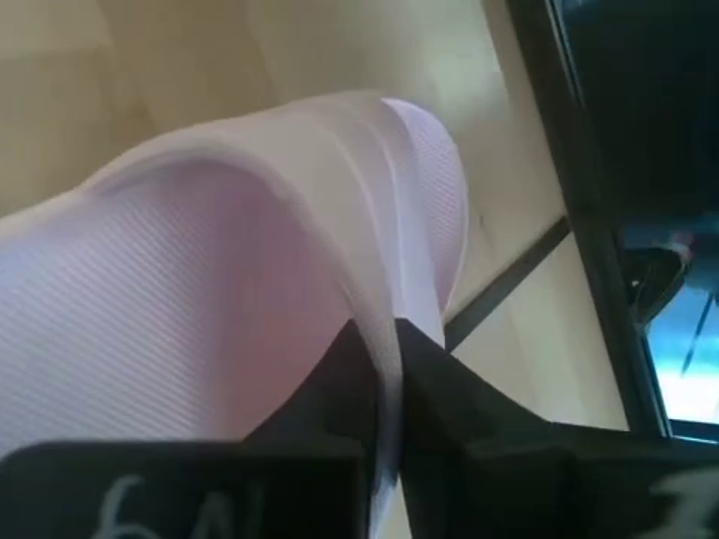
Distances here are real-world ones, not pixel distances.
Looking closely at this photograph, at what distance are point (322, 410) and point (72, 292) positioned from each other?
0.252 feet

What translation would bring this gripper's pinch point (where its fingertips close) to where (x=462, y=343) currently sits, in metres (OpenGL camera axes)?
(0.044, -0.017, -0.128)

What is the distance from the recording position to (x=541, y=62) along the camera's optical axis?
0.304 m

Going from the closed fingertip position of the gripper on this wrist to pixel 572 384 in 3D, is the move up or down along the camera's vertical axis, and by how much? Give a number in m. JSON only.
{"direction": "down", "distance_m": 0.055}

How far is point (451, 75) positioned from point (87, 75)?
182 mm

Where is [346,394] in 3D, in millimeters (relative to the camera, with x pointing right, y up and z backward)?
(-2, -18, -71)

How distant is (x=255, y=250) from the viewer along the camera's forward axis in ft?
0.443

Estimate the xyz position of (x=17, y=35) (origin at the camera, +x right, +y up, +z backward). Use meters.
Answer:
(-0.087, 0.060, -0.118)

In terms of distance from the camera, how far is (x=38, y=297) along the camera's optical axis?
0.344 feet

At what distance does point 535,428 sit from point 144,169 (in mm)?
99

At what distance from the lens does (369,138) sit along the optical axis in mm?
134

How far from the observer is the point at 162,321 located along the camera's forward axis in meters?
0.125

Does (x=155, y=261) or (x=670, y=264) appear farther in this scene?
(x=670, y=264)

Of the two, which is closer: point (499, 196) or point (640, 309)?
point (499, 196)

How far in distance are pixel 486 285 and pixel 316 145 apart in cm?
16.9

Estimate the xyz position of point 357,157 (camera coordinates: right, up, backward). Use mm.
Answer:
(-1, 28, -122)

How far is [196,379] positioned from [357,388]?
0.247 ft

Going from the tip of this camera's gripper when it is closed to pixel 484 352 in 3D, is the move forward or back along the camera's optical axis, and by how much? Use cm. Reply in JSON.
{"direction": "forward", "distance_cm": 14.2}

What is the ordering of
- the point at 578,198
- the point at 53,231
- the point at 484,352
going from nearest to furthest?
1. the point at 53,231
2. the point at 484,352
3. the point at 578,198

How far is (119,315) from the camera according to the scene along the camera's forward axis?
0.383 ft

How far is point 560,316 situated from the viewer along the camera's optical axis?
1.030 ft

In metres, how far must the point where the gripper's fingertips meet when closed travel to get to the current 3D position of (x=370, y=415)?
0.043

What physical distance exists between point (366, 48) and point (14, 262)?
164 millimetres

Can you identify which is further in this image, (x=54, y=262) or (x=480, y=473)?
(x=54, y=262)

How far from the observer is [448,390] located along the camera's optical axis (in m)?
0.073

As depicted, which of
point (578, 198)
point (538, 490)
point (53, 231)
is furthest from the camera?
point (578, 198)

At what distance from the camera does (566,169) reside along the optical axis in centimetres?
32.1
